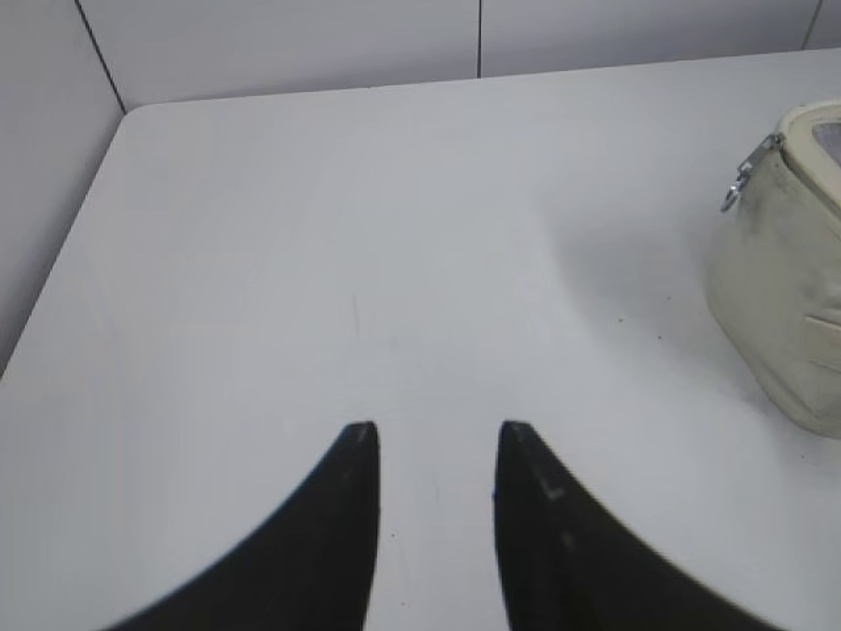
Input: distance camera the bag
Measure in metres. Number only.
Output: 0.363
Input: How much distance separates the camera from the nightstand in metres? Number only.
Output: not in frame
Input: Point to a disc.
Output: not in view
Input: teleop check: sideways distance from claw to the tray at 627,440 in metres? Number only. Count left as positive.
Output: not in this picture
